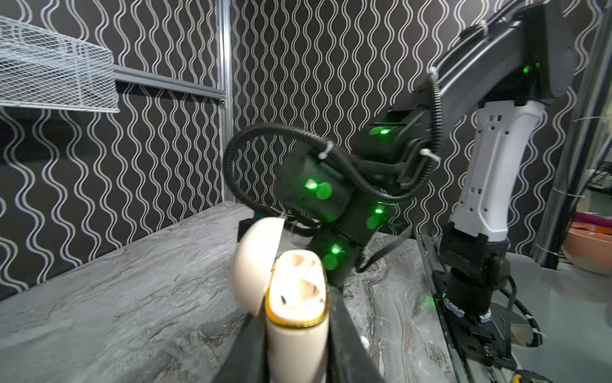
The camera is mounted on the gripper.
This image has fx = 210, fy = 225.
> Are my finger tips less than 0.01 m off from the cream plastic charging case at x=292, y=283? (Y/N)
N
